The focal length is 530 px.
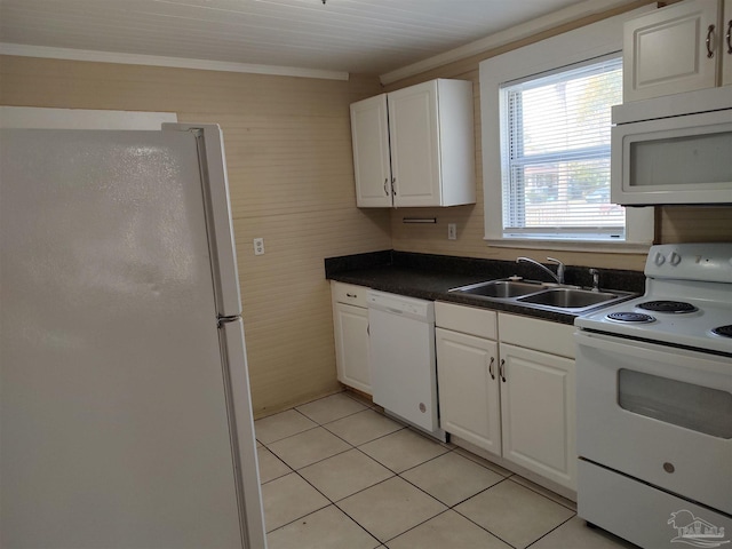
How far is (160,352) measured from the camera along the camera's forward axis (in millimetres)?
1180

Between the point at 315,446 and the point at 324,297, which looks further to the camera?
the point at 324,297

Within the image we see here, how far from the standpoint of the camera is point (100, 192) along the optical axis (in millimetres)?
1063

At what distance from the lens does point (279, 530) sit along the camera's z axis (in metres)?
2.40

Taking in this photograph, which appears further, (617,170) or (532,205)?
(532,205)

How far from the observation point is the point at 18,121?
2.73 m

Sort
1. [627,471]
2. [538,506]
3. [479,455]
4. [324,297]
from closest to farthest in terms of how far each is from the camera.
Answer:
[627,471] < [538,506] < [479,455] < [324,297]

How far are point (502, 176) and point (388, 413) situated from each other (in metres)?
1.68

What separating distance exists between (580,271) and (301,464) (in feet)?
6.11

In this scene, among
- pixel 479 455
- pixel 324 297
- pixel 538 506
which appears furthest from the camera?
pixel 324 297

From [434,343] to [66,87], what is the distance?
243cm

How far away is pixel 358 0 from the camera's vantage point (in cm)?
238

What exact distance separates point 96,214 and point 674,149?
202 centimetres

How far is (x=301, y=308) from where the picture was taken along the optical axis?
3.78 m

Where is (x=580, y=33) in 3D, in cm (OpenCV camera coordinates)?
(107, -120, 264)

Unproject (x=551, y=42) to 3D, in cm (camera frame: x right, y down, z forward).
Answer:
(98, -122, 279)

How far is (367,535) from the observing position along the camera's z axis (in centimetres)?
232

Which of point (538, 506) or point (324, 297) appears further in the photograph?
point (324, 297)

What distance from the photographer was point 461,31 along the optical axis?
2.95 meters

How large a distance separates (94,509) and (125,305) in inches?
17.1

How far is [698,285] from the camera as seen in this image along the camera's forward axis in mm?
2223

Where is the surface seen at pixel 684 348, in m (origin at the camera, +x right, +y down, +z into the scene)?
(1.08, 0.25, 1.79)

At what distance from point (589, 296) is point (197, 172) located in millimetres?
2183
